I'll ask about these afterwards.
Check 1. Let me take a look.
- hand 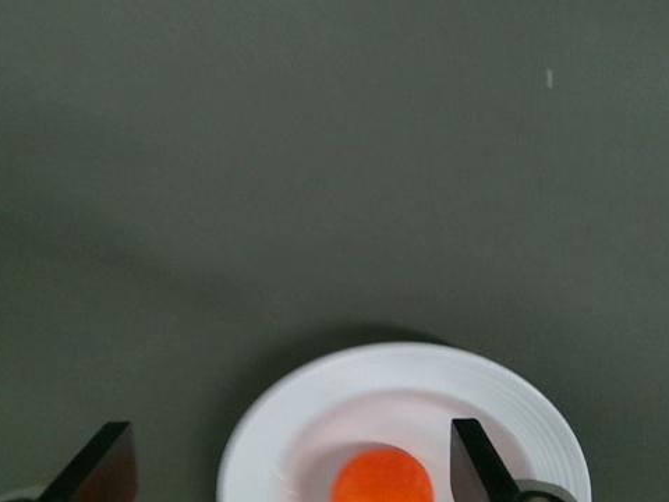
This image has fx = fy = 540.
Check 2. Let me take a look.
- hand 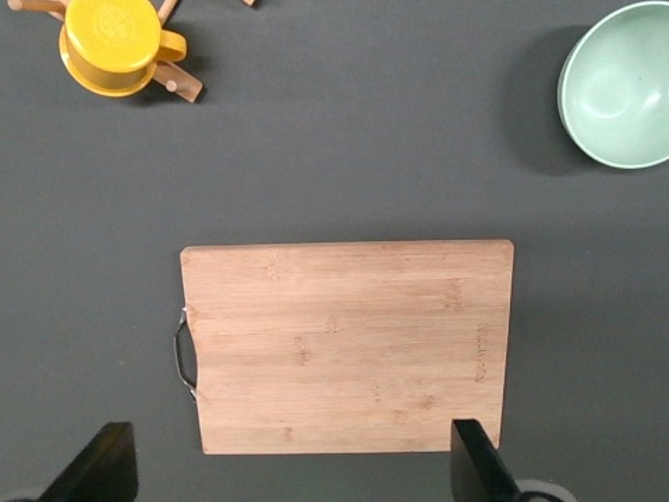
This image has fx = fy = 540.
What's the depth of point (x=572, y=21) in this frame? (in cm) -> It's 48.8 cm away.
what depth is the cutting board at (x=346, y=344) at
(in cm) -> Roughly 56.4 cm.
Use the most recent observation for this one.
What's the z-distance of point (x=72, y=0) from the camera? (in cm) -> Estimated at 38.0 cm.
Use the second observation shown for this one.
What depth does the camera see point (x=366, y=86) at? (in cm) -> Maybe 50.4 cm.
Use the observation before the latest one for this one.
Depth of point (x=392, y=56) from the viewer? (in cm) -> Point (x=392, y=56) sits about 28.5 cm away.
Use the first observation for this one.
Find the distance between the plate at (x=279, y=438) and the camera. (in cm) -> Close to 30.9 cm.
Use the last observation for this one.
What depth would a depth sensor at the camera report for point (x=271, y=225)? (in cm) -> About 54.1 cm from the camera.
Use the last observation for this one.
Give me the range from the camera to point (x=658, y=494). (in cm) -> Somewhere near 62.9 cm.
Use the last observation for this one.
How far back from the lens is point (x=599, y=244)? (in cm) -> About 54.5 cm from the camera.
